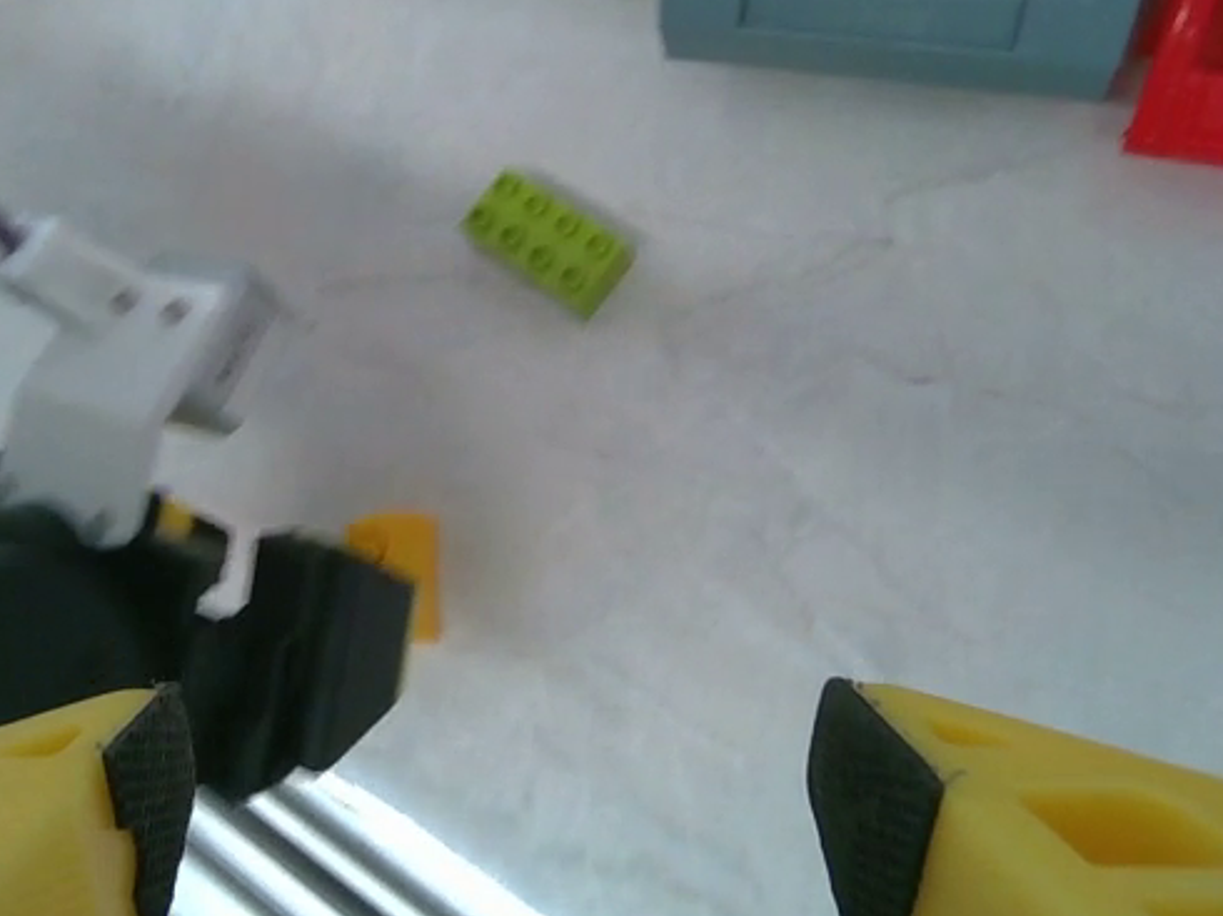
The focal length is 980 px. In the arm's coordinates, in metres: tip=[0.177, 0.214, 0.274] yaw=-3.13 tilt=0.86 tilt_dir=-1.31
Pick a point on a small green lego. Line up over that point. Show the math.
Small green lego: pixel (525, 225)
Spot straight below the gripper: (717, 736)
Offset right in the picture ≈ -0.056 m
Offset up in the picture ≈ 0.192 m
Picture right, in the arm's axes = (cos(yaw), sin(yaw)) = (cos(-3.13), sin(-3.13)) = (-1.000, -0.012)
Picture up, in the arm's axes = (-sin(yaw), cos(yaw)) = (0.012, -1.000)
Move = offset right × picture right + offset up × picture up = -0.056 × (-1.000, -0.012) + 0.192 × (0.012, -1.000) = (0.058, -0.191) m
Target = tip + move = (0.177, 0.214) + (0.058, -0.191) = (0.235, 0.023) m
Distance to move = √(0.058² + (-0.191)²) = 0.200 m
Lined up before the move (within 0.02 m)? 0.200 ≥ 0.02, so no
